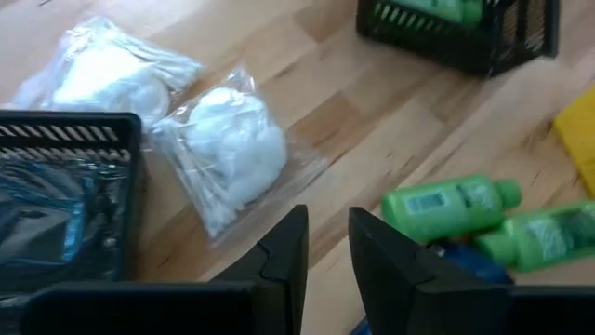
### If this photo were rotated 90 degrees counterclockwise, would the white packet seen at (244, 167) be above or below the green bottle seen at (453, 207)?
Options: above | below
below

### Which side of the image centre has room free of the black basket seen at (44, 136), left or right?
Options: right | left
right

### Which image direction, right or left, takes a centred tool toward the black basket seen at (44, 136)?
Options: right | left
left

